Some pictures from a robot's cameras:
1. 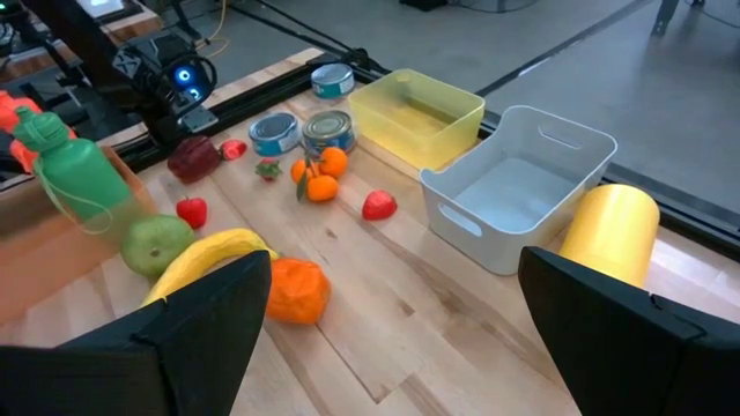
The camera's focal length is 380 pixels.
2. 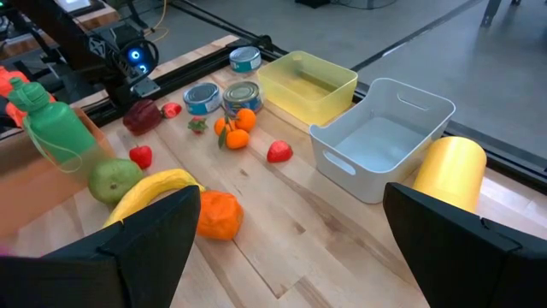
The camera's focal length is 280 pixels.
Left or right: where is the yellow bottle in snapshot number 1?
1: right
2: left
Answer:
1
